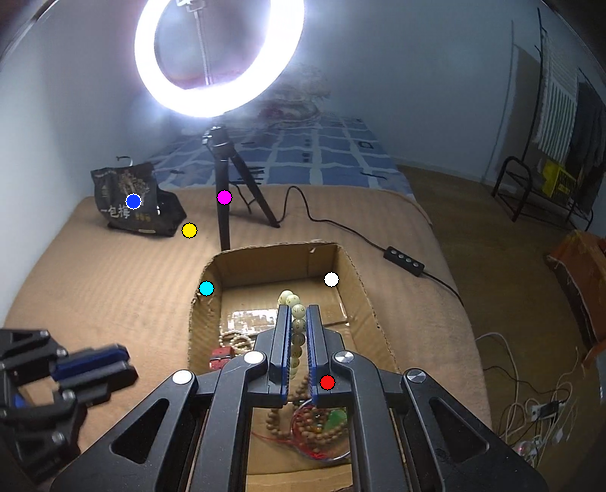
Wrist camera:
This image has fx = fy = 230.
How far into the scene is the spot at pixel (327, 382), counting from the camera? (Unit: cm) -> roughly 7.1 centimeters
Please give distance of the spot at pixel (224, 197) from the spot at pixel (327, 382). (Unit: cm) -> roughly 30.7 centimeters
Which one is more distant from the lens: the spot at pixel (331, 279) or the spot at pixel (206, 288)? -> the spot at pixel (331, 279)
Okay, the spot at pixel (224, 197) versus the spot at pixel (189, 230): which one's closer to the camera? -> the spot at pixel (224, 197)
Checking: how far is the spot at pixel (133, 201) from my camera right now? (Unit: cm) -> roughly 36.4 centimeters
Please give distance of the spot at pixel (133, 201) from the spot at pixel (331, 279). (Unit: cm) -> roughly 39.5 centimeters
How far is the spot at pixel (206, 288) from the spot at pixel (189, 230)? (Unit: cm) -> roughly 20.2 centimeters
